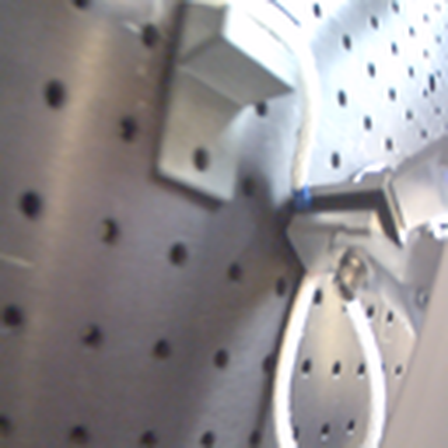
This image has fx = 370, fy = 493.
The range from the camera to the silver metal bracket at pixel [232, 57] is 0.103 m.
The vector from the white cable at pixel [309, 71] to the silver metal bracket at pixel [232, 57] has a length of 0.031 m.
